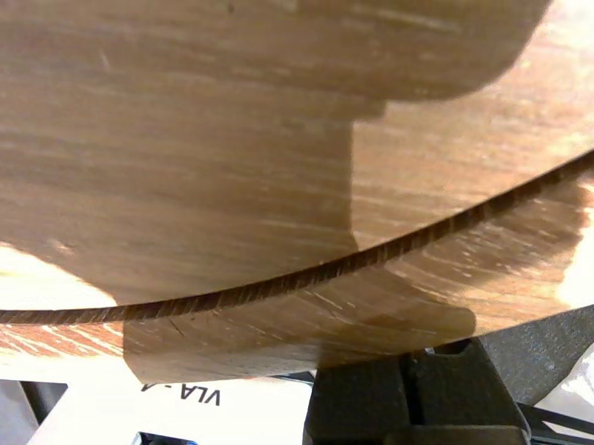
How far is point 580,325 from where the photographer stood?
50.7 centimetres

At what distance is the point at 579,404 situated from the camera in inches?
19.67

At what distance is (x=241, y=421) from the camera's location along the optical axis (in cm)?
30.2

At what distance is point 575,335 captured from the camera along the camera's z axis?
0.513 metres

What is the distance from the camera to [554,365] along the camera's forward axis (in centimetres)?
55.5

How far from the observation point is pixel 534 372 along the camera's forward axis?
0.611 m

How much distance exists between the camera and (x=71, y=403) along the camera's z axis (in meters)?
0.309
